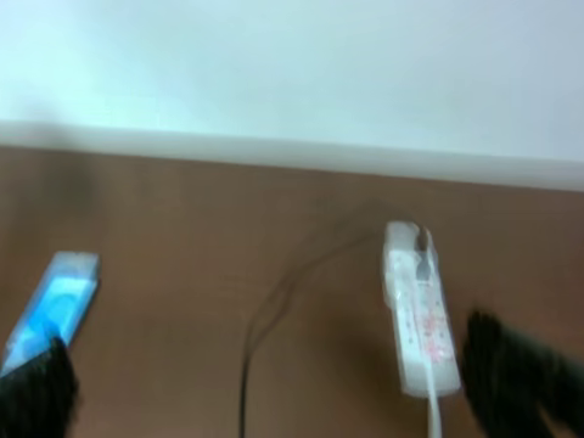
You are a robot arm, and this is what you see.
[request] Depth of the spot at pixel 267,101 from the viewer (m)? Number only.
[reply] 0.707
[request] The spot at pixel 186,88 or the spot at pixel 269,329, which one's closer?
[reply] spot at pixel 269,329
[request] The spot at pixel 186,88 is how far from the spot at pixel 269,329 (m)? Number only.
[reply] 0.447
